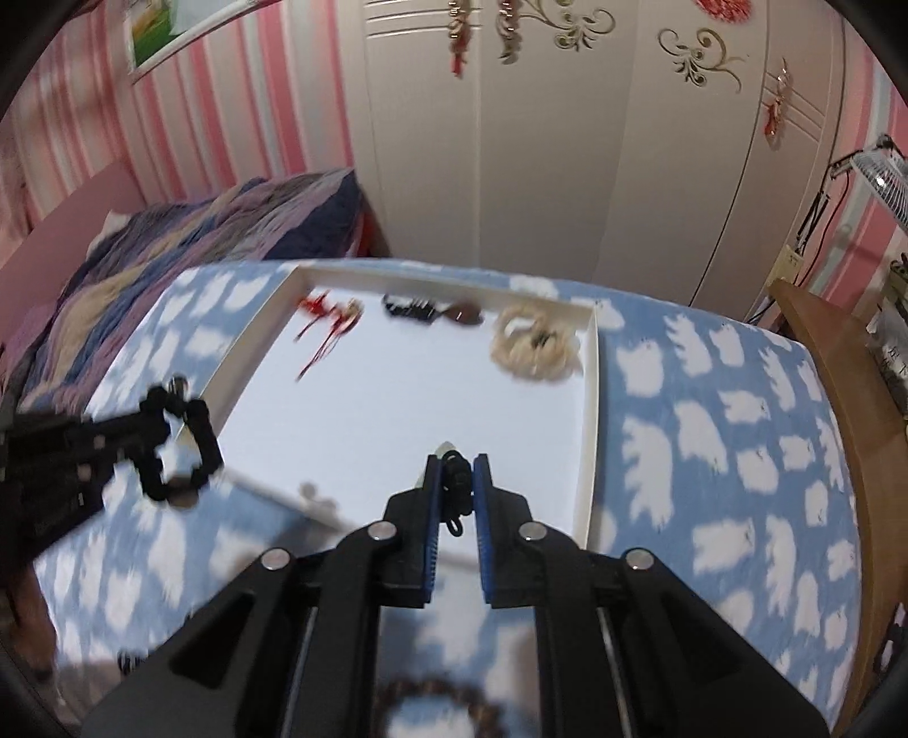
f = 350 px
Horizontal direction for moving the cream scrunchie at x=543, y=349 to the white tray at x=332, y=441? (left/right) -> Left
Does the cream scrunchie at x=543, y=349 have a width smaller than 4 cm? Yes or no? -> No
